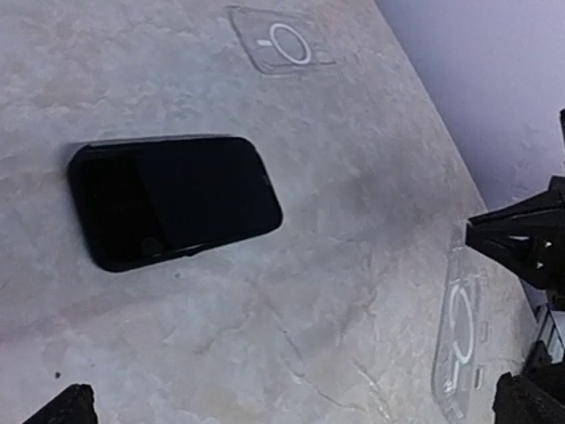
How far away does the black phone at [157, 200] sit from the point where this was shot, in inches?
Close to 10.9 in.
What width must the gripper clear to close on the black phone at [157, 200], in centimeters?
Something like 7.6 cm.
